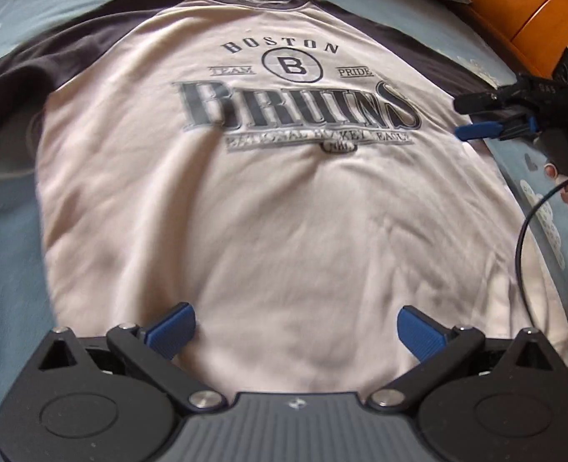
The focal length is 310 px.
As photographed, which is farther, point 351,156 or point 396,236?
point 351,156

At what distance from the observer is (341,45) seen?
1.017ft

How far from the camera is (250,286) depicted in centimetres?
16.3

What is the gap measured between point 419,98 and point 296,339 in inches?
11.77

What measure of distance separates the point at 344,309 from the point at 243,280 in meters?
0.061

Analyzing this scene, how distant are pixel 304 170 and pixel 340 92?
0.363 feet

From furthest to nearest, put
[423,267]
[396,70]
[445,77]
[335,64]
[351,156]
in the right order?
[445,77]
[396,70]
[335,64]
[351,156]
[423,267]

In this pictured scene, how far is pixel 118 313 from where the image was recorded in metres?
0.126

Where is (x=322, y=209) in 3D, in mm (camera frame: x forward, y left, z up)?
(201, -25, 14)

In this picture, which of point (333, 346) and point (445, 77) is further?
point (445, 77)

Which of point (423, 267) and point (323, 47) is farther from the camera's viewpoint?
point (323, 47)

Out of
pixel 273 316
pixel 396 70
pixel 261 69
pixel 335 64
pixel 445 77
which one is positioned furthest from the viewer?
pixel 445 77

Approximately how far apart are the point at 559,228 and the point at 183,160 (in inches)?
19.09

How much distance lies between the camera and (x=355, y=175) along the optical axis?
22.2 centimetres

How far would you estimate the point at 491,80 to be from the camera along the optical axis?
510 mm

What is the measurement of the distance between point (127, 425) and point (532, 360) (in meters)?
0.111

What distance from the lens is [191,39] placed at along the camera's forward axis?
0.256 meters

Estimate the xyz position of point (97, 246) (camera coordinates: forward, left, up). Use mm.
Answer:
(139, 96, -7)

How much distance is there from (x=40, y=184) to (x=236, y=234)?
4.91 inches

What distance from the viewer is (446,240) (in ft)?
0.725

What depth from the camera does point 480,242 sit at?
0.771ft

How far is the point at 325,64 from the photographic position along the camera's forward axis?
28.8 centimetres

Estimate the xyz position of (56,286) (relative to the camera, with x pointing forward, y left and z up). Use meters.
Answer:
(0.119, 0.111, -0.026)
